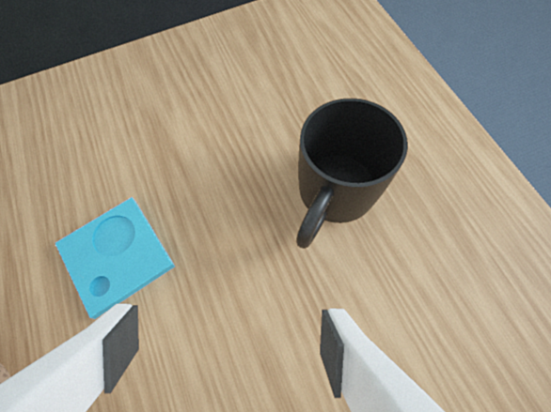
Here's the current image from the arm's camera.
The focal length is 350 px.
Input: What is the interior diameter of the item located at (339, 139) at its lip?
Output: 6.6 cm
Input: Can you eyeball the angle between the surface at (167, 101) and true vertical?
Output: 90°
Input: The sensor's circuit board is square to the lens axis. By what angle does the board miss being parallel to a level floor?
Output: 24°
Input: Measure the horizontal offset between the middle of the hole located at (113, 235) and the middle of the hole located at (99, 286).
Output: 4.1 cm
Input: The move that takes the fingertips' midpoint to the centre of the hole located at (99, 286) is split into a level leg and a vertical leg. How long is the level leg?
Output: 12.1 cm
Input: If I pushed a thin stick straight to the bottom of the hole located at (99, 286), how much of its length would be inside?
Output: 0.6 cm
